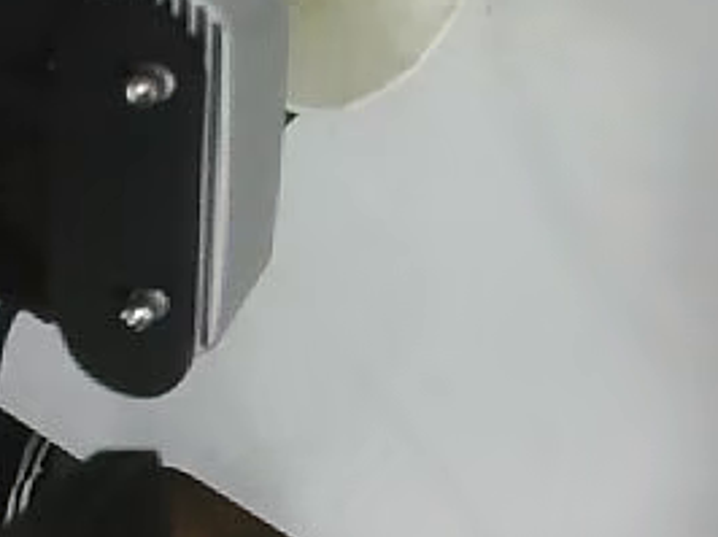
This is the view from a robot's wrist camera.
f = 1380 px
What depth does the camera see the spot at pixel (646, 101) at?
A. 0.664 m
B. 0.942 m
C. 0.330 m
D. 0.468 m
C.
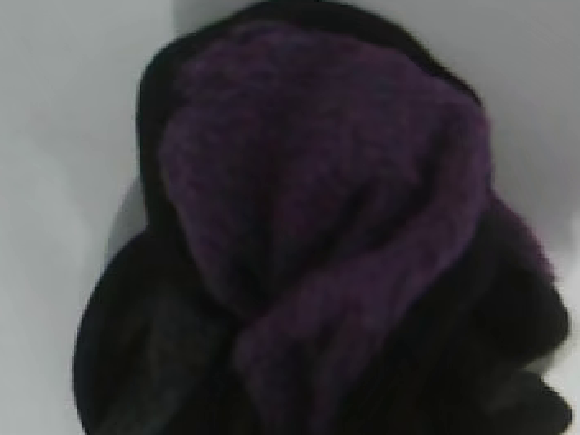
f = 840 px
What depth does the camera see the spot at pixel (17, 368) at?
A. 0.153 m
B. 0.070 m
A.
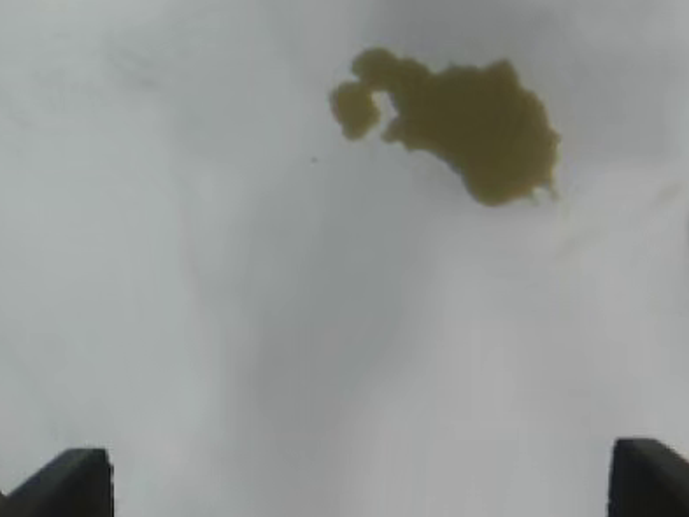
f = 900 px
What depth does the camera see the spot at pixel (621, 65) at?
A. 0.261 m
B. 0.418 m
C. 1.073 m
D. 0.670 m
A.
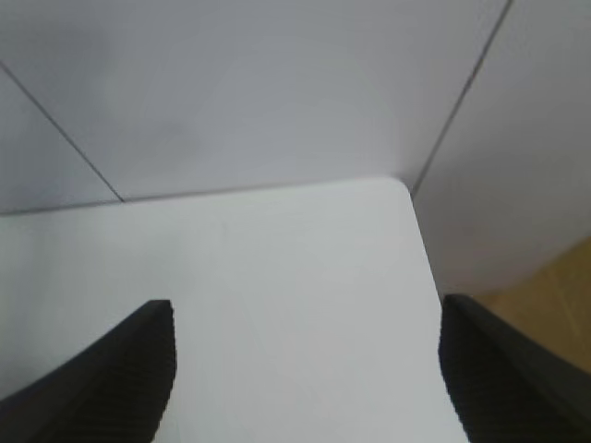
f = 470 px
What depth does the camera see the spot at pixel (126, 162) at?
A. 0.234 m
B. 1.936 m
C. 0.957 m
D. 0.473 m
D.
